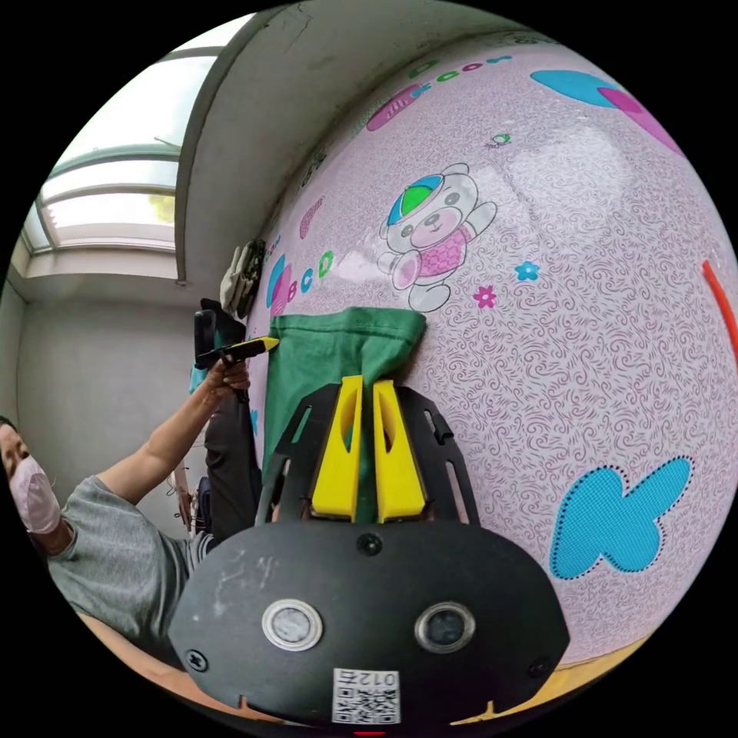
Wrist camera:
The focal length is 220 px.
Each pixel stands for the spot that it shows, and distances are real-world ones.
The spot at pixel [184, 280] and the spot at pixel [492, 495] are 189.7 cm apart.
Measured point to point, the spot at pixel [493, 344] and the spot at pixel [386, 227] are 17.6 cm apart.
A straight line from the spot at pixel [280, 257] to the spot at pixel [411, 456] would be 62.2 cm long.
